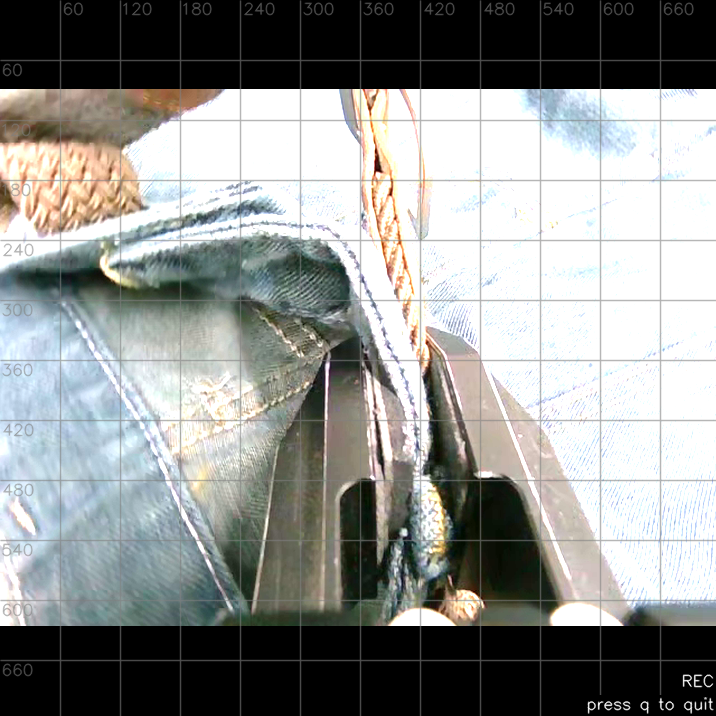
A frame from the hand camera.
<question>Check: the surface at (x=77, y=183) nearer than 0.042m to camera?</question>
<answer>Nope.</answer>
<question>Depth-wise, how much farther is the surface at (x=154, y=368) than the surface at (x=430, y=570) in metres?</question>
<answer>Around 0.036m.</answer>
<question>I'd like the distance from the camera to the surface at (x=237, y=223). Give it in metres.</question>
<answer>Around 0.085m.</answer>
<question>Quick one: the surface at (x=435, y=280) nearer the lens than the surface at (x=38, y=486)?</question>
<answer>Nope.</answer>
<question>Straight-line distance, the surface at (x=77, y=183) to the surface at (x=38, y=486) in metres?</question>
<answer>Around 0.063m.</answer>
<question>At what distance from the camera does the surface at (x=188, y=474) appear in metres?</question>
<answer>Around 0.088m.</answer>
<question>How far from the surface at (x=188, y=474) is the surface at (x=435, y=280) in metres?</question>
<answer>Around 0.085m.</answer>
